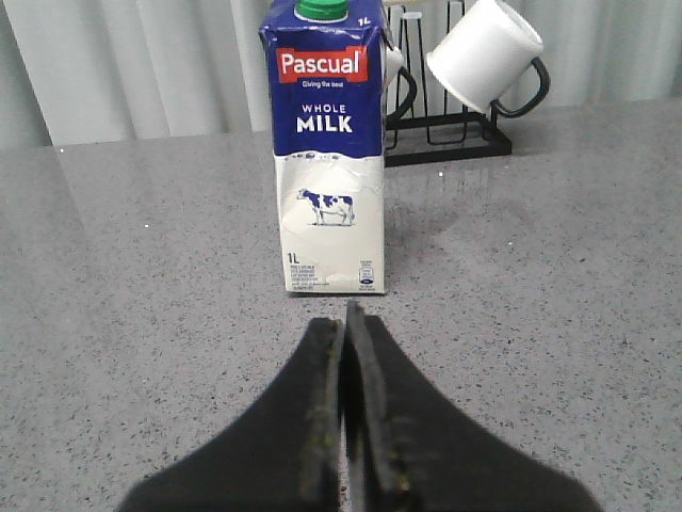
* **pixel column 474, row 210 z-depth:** 49 centimeters
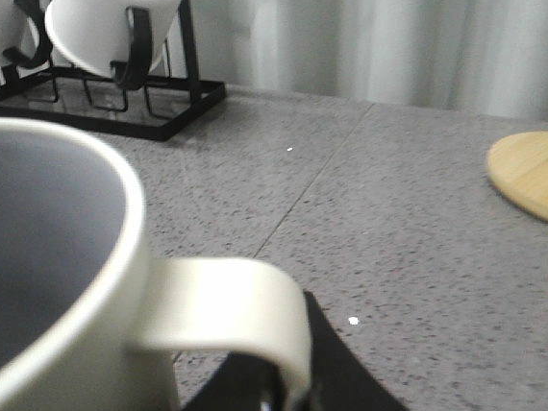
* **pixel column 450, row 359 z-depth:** 20 centimeters
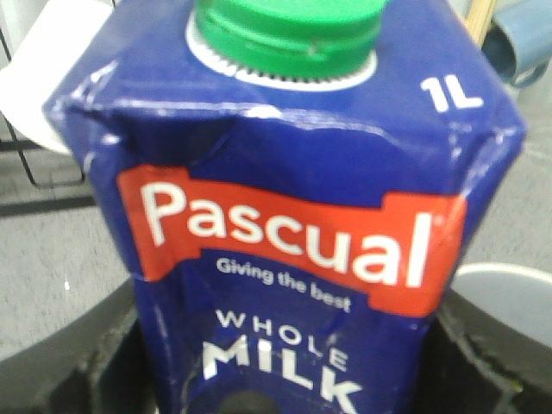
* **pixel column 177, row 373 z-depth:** 8 centimeters
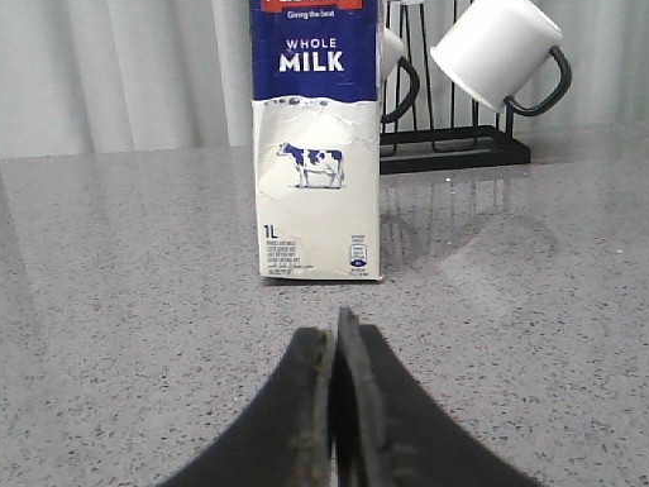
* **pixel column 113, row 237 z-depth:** 49 centimeters
